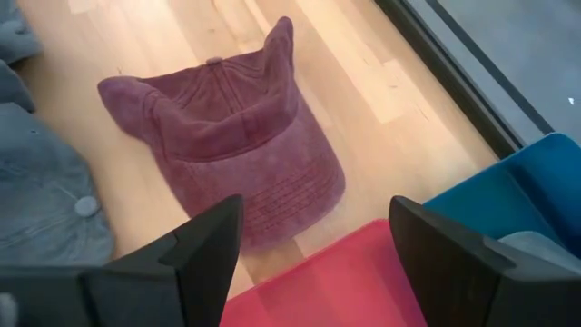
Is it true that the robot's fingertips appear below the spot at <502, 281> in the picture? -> No
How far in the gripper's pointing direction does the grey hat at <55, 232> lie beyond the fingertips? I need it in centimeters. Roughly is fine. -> About 10 centimeters
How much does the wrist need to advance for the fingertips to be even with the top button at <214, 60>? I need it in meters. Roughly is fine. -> About 0.23 meters
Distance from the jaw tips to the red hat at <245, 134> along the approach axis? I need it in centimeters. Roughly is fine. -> About 13 centimeters
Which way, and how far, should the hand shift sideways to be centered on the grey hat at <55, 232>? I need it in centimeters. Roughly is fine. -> Left: 20 centimeters
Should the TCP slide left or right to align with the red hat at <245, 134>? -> Left
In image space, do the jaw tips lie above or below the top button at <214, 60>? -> Below
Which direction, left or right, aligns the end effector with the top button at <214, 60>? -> Left
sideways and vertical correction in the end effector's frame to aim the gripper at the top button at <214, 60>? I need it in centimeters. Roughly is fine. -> Left: 9 centimeters, then up: 5 centimeters
